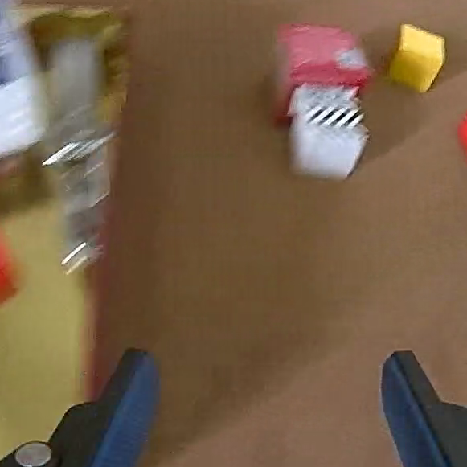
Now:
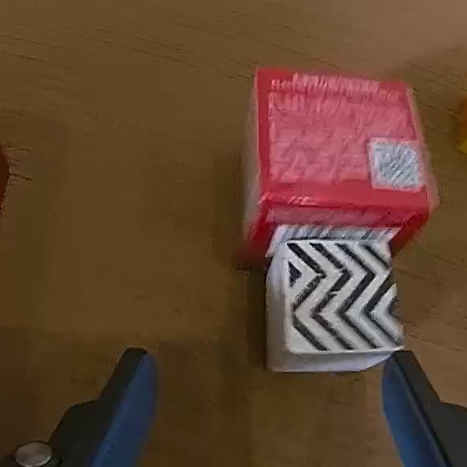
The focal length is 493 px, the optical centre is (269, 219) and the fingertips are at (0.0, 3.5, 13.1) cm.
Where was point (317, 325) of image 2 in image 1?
[319, 134]
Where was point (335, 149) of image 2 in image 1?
[321, 53]
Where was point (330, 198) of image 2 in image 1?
[322, 74]
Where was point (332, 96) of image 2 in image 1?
[317, 34]
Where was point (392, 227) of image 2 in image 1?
[354, 86]
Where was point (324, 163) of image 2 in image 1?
[317, 59]
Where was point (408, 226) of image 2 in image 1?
[362, 86]
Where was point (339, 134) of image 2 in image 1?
[322, 48]
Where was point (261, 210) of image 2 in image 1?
[288, 82]
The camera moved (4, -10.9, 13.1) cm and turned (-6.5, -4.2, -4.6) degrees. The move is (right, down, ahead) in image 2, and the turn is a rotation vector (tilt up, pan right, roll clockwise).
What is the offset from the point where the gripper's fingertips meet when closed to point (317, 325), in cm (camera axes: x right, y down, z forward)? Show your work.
Match in image 1: (319, 134)
Lens distortion: small
Without the rotation = (319, 134) rotated by (6.5, 4.2, 4.6) degrees = (367, 80)
Parallax in y = 80 − 325 = -245 px
Pixels from centre = 80 − 219 = -139 px
Depth = (focal length × move down − pixels from centre × move ahead) ÷ parallax = (493 × (-10.9) − (-139) × 13.1) ÷ (-245) = (-5373.7 − (-1820.9)) ÷ (-245) = -3552.8 ÷ (-245) = 14.5 cm
Right of the camera = (x − centre x) × depth ÷ focal length = (317 − 269) × 14.5 ÷ 493 = 1.4 cm
Down from the camera = (y − centre y) × depth ÷ focal length = (325 − 219) × 14.5 ÷ 493 = 3.1 cm
Offset = (right, down, depth) − fingertips = (1.4, 3.1, 14.5) − (0.0, 3.5, 13.1) = (1.4, -0.4, 1.4) cm
Is that point where the fingertips would close? maybe
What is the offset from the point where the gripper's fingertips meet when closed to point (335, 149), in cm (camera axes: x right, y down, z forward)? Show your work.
Match in image 1: (321, 53)
Lens distortion: small
Without the rotation = (321, 53) rotated by (6.5, 4.2, 4.6) degrees = (378, -8)
Parallax in y = -8 − 149 = -157 px
Pixels from centre = -8 − 219 = -227 px
Depth = (focal length × move down − pixels from centre × move ahead) ÷ parallax = (493 × (-10.9) − (-227) × 13.1) ÷ (-157) = (-5373.7 − (-2973.7)) ÷ (-157) = -2400 ÷ (-157) = 15.3 cm
Right of the camera = (x − centre x) × depth ÷ focal length = (335 − 269) × 15.3 ÷ 493 = 2.0 cm
Down from the camera = (y − centre y) × depth ÷ focal length = (149 − 219) × 15.3 ÷ 493 = -2.2 cm
Offset = (right, down, depth) − fingertips = (2.0, -2.2, 15.3) − (0.0, 3.5, 13.1) = (2.0, -5.7, 2.2) cm
Is that point where the fingertips would close? no
